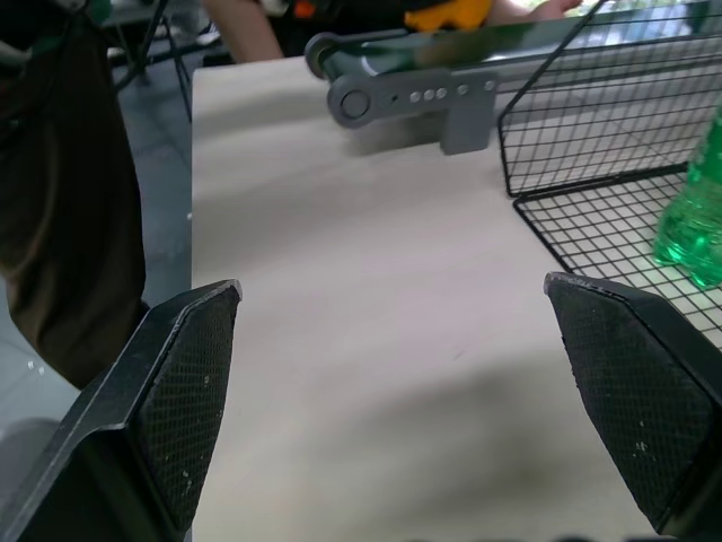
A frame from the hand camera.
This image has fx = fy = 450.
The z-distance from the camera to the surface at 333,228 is 31cm.
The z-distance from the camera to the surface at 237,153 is 40cm.
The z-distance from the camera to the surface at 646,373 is 7cm.
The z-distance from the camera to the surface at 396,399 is 21cm.
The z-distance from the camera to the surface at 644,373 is 7cm.
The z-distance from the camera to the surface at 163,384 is 6cm.
